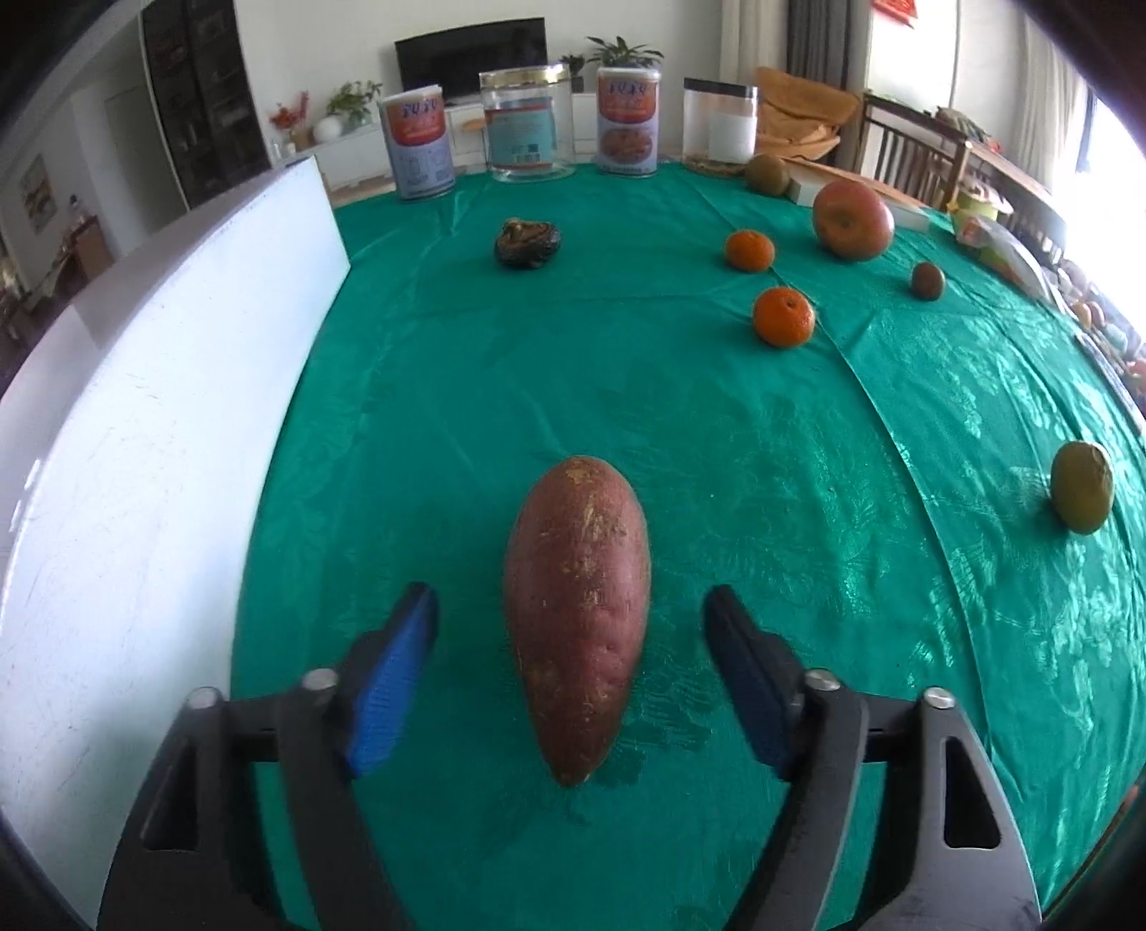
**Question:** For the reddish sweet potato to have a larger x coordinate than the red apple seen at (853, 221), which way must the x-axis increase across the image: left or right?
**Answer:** Left

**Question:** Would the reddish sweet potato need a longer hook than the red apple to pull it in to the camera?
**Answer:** No

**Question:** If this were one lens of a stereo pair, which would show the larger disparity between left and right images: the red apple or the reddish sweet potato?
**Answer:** The reddish sweet potato

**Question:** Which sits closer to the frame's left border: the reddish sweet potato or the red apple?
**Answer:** The reddish sweet potato

